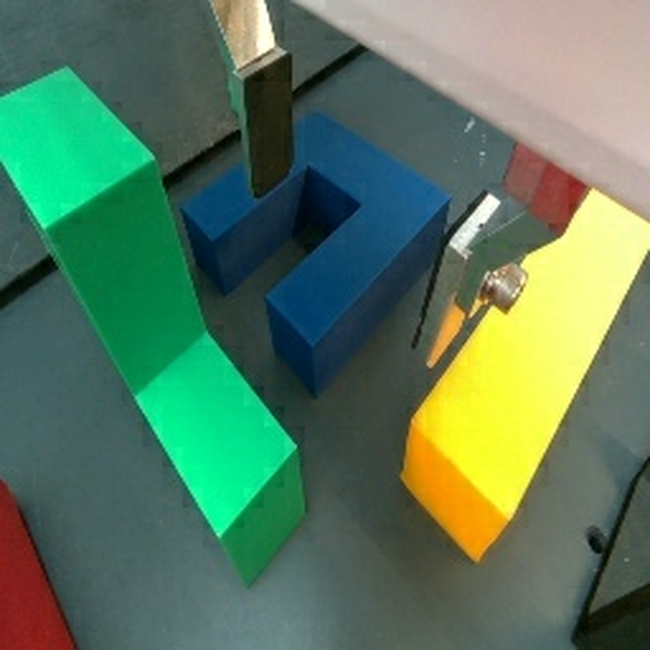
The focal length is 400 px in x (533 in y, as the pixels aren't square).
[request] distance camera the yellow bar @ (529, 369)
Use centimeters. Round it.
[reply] roughly 14 cm
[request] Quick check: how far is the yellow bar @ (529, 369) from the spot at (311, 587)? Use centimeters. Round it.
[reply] roughly 10 cm
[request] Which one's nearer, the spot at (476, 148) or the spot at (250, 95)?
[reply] the spot at (250, 95)
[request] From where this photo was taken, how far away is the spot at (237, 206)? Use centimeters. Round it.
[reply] roughly 20 cm
